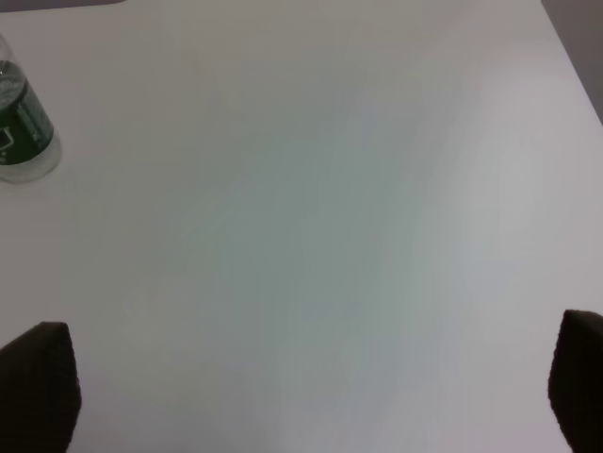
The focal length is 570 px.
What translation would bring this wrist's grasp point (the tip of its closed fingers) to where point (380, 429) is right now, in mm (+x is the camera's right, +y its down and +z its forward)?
(37, 72, 174)

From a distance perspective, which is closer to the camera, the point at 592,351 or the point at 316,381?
the point at 592,351

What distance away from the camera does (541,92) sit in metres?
0.447

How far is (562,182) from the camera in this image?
15.44 inches

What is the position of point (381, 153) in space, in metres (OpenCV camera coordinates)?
(0.059, -0.055, 0.408)

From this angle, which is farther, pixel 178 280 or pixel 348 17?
pixel 348 17

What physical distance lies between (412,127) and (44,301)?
0.905ft

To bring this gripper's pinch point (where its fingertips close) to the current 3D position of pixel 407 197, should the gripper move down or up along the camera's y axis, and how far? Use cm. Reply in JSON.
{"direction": "up", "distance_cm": 5.3}

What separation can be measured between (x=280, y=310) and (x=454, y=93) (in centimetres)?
23.1

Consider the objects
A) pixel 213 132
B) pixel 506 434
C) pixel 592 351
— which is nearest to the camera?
pixel 592 351

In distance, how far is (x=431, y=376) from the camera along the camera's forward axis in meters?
0.311

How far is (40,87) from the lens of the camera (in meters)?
0.447

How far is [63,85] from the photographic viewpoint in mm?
448

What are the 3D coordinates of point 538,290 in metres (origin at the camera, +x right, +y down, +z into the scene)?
(0.143, 0.036, 0.343)

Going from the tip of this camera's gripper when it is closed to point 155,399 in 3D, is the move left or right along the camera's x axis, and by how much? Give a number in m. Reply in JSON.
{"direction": "left", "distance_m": 0.080}

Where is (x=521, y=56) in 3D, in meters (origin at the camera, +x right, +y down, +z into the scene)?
(0.183, -0.143, 0.473)

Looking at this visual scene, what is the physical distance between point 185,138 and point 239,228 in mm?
93

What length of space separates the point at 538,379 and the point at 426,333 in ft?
0.206

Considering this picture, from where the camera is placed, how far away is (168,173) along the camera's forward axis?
39.6 centimetres

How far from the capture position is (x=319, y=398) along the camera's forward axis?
30.3cm

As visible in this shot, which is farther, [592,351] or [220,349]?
[220,349]

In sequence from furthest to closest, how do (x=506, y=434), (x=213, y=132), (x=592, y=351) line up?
(x=213, y=132), (x=506, y=434), (x=592, y=351)

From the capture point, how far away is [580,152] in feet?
1.341

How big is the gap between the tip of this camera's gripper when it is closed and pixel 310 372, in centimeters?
19.7

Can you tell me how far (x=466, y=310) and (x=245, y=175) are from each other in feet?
0.563

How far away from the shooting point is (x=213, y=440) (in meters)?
0.290

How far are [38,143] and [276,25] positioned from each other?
0.232 meters
